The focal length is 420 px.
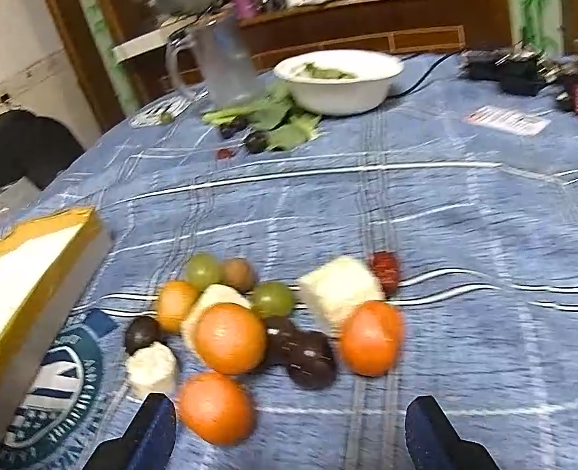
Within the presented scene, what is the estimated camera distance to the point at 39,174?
1.220 m

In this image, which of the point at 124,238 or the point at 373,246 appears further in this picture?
the point at 124,238

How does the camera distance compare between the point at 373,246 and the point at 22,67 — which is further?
the point at 22,67

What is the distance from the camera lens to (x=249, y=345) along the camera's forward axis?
0.183 meters

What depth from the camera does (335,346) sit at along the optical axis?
21.3 cm

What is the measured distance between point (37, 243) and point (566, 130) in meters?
0.559

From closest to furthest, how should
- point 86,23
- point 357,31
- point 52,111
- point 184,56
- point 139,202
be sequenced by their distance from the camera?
point 139,202 < point 357,31 < point 184,56 < point 86,23 < point 52,111

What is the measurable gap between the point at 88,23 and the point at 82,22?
0.030m

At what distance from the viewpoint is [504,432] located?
0.147m

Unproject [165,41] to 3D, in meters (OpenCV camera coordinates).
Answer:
(-0.388, -0.629, 1.195)

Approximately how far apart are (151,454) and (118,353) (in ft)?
0.622

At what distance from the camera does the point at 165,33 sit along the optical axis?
1188 mm

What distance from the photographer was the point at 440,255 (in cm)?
24.5

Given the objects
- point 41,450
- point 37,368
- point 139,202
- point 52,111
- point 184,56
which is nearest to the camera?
point 41,450

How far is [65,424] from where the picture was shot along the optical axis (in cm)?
20.8

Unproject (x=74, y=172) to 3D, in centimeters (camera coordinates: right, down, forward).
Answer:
(-32.8, -10.4, 58.1)

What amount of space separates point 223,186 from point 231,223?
6.5 centimetres

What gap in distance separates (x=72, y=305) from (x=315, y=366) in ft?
0.721

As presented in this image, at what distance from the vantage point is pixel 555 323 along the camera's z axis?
0.181m

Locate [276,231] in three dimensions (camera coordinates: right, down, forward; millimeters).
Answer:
(-9, -3, 311)

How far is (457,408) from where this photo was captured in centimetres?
16.4

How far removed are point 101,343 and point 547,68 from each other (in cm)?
57.9
